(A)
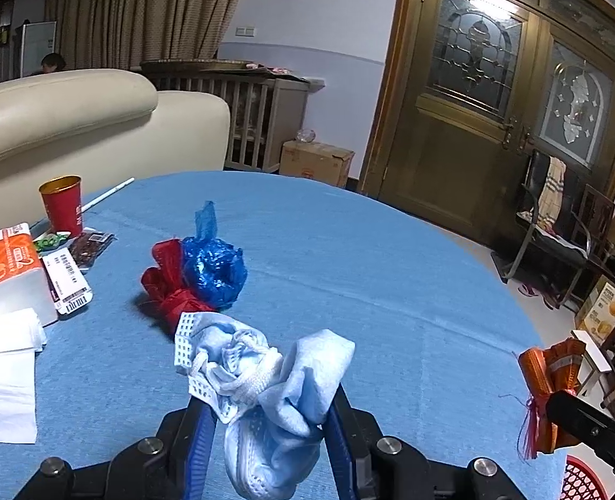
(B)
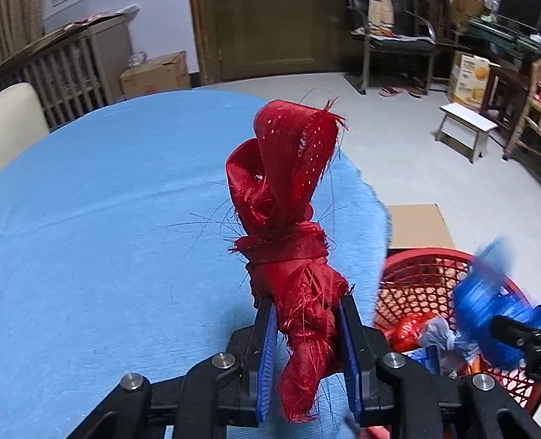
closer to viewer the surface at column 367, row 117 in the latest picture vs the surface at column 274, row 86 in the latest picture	The surface at column 367, row 117 in the latest picture.
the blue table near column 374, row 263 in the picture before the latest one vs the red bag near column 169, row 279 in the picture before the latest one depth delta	22.0 cm.
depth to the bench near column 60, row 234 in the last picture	32.8 cm.
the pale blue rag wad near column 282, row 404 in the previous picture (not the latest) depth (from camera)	8.9 cm.
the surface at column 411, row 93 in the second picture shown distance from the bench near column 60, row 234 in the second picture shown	243.7 cm.
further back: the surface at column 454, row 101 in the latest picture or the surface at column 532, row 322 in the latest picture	The surface at column 454, row 101 in the latest picture.
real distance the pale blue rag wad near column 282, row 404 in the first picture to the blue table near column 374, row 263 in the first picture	44.3 cm.
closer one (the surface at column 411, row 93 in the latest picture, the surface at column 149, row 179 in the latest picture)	The surface at column 149, row 179 in the latest picture.
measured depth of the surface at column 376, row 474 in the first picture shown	6.5 cm.
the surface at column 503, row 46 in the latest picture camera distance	141.3 cm.
